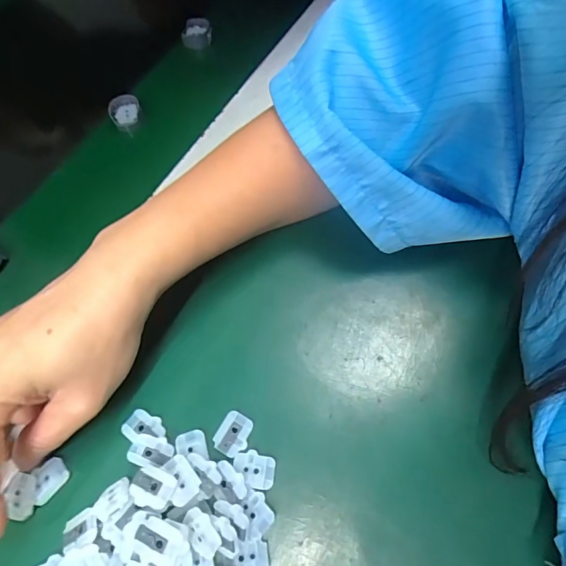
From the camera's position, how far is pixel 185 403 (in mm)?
257

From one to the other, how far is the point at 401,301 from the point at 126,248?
17.3 cm

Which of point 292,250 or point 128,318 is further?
point 292,250

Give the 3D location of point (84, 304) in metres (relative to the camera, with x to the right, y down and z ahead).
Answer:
(-0.091, 0.010, 0.191)

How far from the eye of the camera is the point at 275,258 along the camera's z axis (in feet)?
0.906

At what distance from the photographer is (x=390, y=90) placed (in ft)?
0.741

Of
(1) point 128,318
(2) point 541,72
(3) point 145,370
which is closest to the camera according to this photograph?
(2) point 541,72

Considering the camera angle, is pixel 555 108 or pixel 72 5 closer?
pixel 555 108

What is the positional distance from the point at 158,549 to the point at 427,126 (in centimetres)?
23.7

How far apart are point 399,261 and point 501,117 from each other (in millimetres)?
104

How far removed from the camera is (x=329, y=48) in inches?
8.55

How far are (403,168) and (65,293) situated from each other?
0.187 m

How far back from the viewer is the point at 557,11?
0.525 feet

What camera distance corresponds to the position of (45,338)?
18.2 centimetres

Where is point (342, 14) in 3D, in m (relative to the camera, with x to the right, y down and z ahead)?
(0.033, -0.148, 0.230)

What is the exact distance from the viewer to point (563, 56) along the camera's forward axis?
0.529 feet

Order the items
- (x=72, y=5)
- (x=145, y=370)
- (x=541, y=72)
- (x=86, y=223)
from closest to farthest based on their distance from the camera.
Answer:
(x=541, y=72), (x=145, y=370), (x=86, y=223), (x=72, y=5)

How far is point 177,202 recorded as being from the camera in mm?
218

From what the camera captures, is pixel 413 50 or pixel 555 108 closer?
pixel 555 108

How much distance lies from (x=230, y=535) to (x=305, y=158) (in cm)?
18.7

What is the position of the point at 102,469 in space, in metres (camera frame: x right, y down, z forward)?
(-0.104, 0.108, 0.241)

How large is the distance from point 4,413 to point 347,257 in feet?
0.665

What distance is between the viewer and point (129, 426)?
228 mm
